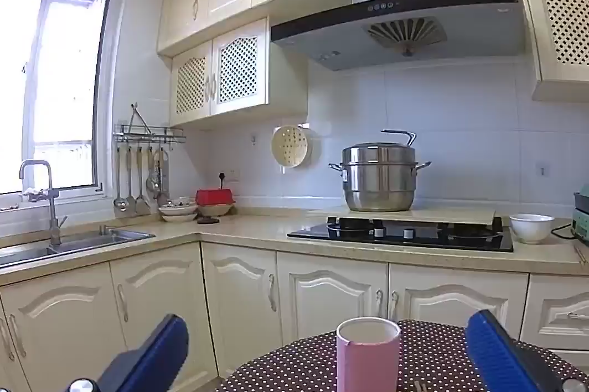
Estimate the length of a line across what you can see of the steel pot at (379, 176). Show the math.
Physical size ≈ 28.9 cm
Edges: (344, 194), (415, 160)
Size in pixels = sqrt((415 - 344)^2 + (194 - 160)^2) = 79 px
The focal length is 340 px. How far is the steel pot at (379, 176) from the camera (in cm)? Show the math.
Distance = focal length * physical size / size in pixels = 340 * 28.9 / 79 = 124.4 cm
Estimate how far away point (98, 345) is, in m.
0.92
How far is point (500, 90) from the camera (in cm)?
121.2
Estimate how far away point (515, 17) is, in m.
0.82
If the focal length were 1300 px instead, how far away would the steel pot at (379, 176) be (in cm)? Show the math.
Distance = focal length * physical size / size in pixels = 1300 * 28.9 / 79 = 475.6 cm
